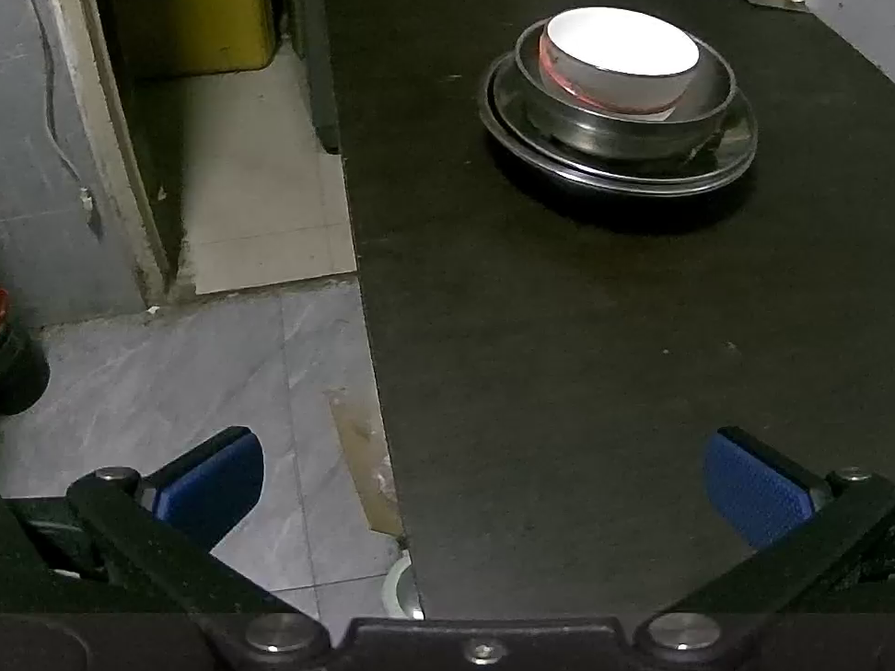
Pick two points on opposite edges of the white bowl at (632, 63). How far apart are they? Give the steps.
Physical size ≈ 8.1 cm
Opposite edges: (544, 35), (690, 81)
Size in pixels = √((690 - 544)² + (81 - 35)²) = 153 px
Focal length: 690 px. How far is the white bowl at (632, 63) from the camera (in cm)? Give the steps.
Distance = focal length · physical size / size in pixels = 690 · 8.1 / 153 = 36.5 cm
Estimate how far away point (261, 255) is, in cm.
137.6
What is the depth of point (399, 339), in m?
0.30
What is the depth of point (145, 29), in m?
1.67
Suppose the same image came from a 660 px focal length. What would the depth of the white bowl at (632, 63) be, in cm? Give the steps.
Distance = focal length · physical size / size in pixels = 660 · 8.1 / 153 = 34.9 cm
